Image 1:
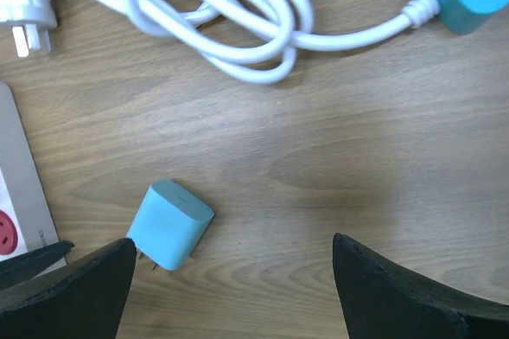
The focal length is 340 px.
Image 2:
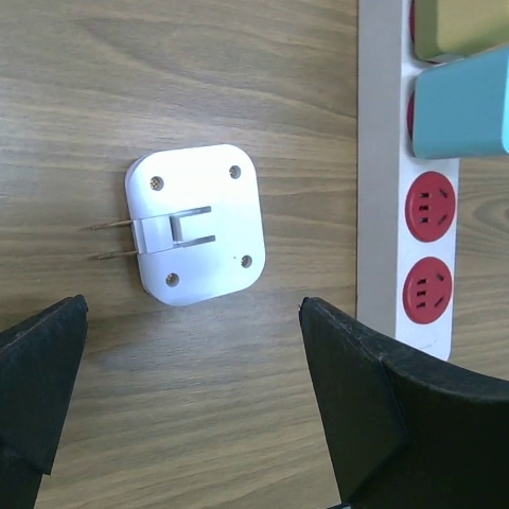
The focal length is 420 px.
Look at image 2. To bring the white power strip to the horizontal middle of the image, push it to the left.
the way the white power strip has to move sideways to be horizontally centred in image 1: right.
